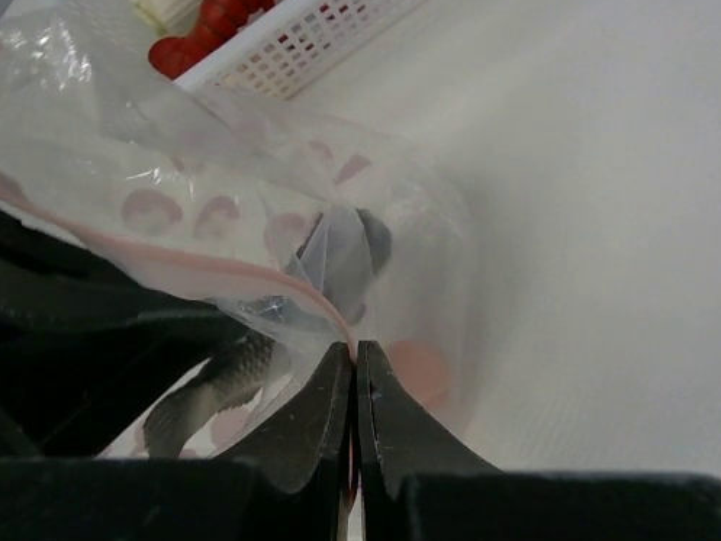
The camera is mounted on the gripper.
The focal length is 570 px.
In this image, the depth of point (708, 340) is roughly 30 cm.
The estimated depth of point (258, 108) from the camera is 40 cm.
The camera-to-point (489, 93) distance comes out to 38 cm.
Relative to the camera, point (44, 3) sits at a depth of 40 cm.
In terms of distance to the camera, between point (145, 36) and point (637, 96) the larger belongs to point (145, 36).
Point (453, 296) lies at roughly 35 cm from the camera.
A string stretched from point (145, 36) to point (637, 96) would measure 37 cm.
